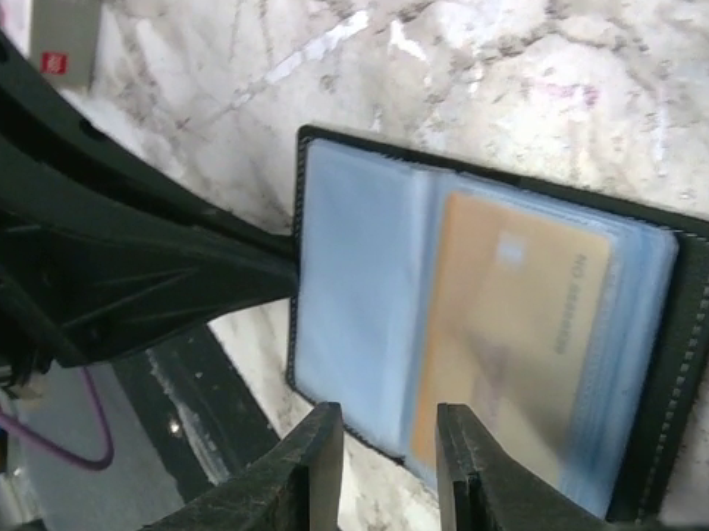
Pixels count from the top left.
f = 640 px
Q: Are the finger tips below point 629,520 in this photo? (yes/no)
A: No.
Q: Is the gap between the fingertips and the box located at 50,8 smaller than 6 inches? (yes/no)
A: No.
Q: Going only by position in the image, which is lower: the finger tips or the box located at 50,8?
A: The finger tips.
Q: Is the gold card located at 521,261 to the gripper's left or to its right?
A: right
